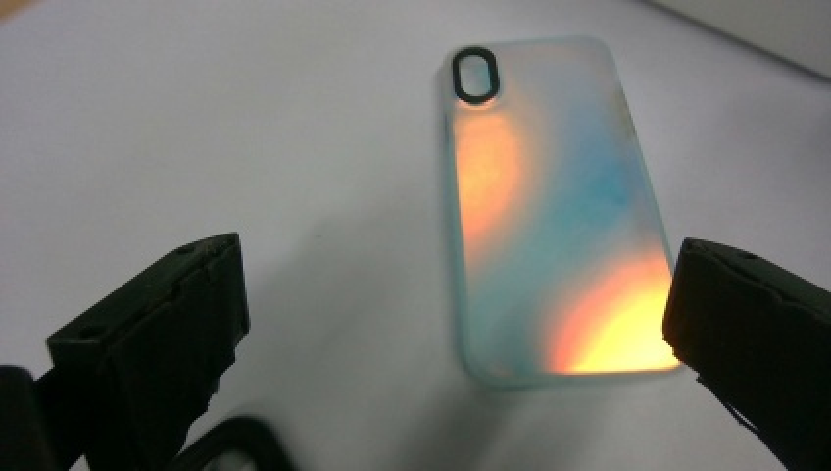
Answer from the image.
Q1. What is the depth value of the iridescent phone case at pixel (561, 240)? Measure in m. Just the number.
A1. 0.166

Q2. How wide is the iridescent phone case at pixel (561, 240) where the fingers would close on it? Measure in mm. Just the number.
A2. 81

